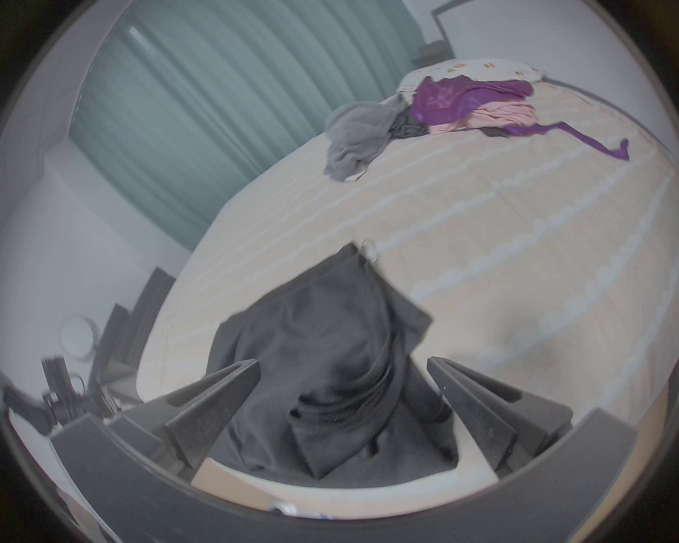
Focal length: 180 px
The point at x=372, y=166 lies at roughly fourteen inches from the camera.
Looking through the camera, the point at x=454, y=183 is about eight inches away.
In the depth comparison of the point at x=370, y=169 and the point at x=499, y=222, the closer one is the point at x=499, y=222.
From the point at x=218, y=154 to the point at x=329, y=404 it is seventy-five inches.
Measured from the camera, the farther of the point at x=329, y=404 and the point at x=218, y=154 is the point at x=218, y=154.
